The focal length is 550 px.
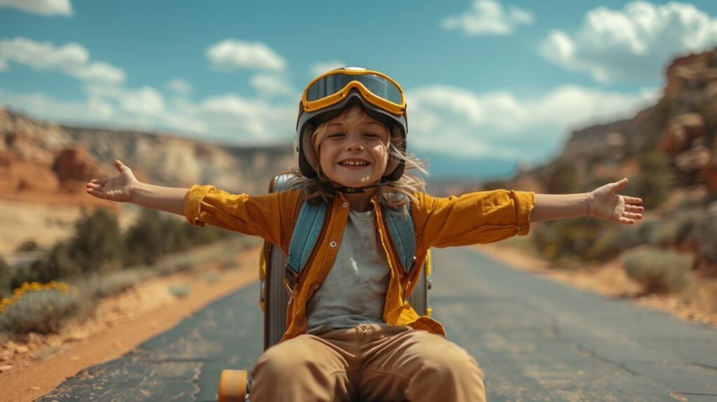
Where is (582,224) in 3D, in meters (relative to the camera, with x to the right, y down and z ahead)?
(8.04, 0.84, 19.66)

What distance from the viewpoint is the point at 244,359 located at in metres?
4.92

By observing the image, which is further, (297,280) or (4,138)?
(4,138)

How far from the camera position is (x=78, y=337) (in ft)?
18.7

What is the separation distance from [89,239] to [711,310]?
1264 cm

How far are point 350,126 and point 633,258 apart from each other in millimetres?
10047

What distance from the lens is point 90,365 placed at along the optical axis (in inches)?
174

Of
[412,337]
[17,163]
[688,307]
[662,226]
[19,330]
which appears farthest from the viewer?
[17,163]

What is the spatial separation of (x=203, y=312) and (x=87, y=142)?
78487mm

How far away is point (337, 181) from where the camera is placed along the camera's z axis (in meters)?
2.89

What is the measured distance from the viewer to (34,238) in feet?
65.3

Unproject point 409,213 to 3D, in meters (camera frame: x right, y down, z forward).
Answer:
(0.28, 0.07, 3.01)

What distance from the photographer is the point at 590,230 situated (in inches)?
720

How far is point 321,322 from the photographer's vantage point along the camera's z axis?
2699 mm

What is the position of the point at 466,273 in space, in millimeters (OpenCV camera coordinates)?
(2768, 1855, 14000)

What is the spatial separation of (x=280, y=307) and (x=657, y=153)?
24.7 metres

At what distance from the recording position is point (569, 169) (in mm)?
31484

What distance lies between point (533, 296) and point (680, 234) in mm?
6815

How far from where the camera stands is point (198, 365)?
182 inches

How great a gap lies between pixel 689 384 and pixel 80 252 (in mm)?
12262

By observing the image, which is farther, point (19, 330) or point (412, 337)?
point (19, 330)

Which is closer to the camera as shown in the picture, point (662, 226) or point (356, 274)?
point (356, 274)

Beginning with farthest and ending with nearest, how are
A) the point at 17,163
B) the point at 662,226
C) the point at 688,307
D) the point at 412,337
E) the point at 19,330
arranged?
the point at 17,163 → the point at 662,226 → the point at 688,307 → the point at 19,330 → the point at 412,337
